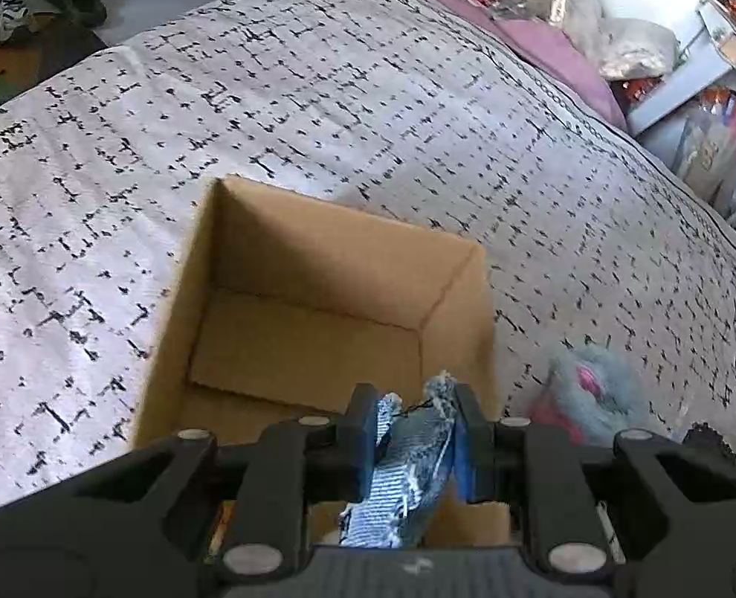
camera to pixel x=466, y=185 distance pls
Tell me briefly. The distance between the lens and pixel x=466, y=185 is 51.3 centimeters.
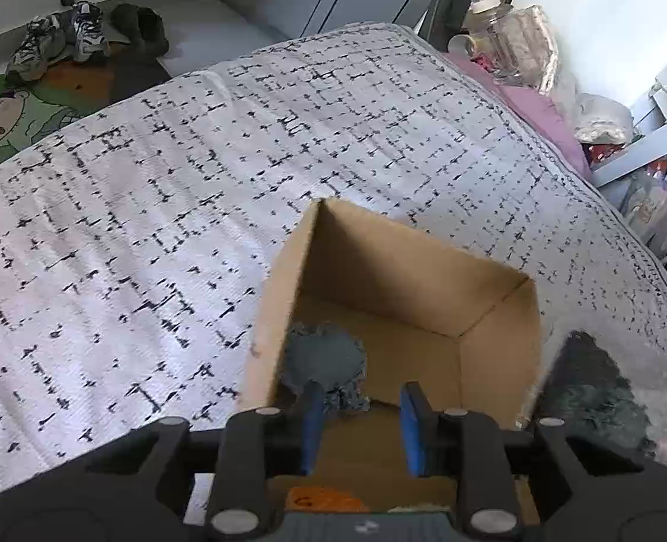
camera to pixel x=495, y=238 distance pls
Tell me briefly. The distance between the lens and pixel x=495, y=238 is 47.5 centimeters.
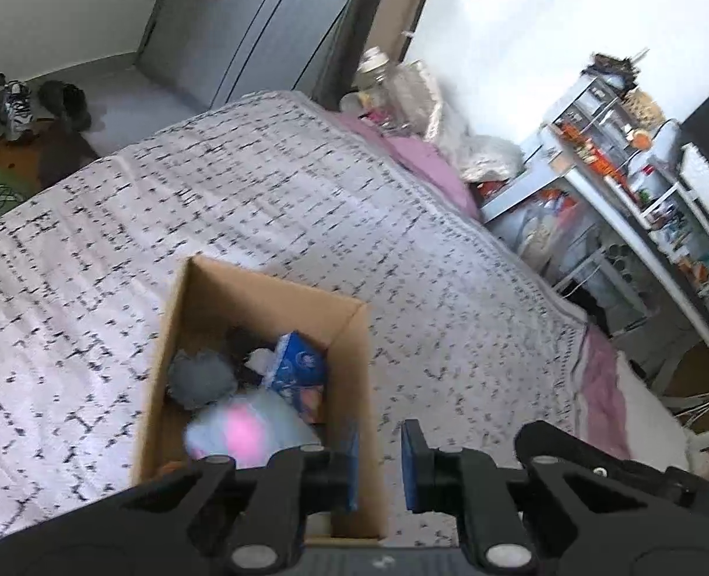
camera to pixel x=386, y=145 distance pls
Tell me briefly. The distance between the lens and pixel x=386, y=145 is 89.7 centimeters.
